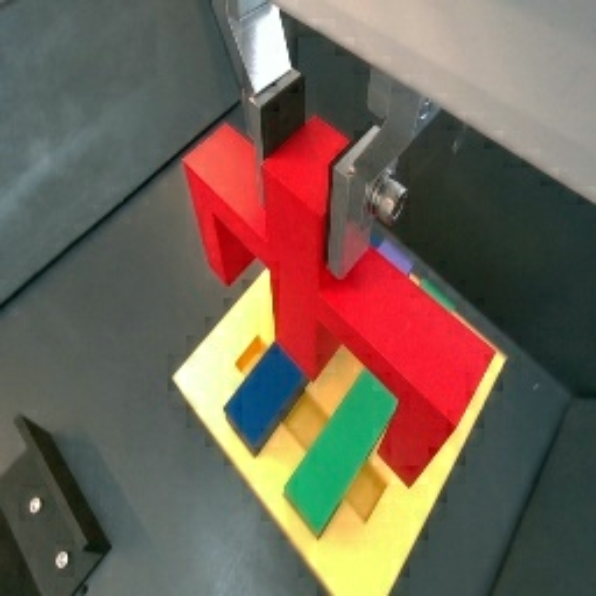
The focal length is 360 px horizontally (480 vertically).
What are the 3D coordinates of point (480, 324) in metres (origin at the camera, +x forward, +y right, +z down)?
(0.431, 0.226, 0.025)

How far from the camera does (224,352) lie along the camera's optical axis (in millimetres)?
357

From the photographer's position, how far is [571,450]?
0.35 metres

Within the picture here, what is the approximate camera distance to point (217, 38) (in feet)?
1.80

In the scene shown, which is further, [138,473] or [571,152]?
[138,473]

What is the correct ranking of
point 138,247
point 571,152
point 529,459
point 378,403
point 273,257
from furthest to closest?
point 138,247
point 529,459
point 378,403
point 273,257
point 571,152

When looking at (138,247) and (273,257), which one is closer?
(273,257)

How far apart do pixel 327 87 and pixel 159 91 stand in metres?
0.24

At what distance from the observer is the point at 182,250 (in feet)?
1.54

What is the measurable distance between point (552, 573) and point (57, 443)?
0.47 m

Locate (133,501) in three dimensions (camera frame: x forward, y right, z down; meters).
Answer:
(0.354, -0.155, 0.151)

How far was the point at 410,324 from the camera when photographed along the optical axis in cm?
14.1

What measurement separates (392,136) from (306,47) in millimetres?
401

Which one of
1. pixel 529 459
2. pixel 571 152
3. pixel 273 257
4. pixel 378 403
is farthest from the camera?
pixel 529 459

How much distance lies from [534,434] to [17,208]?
0.62 m

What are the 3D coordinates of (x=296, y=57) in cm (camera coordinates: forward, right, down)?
(46.7, 0.7, -23.3)

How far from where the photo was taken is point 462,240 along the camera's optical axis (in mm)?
409

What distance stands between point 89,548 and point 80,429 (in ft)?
0.35

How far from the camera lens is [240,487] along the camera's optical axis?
1.179ft

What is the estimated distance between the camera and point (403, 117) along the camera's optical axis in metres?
0.10

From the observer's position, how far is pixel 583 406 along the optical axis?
376 millimetres

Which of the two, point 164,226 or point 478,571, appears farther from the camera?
point 164,226

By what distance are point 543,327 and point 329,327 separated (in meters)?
0.34
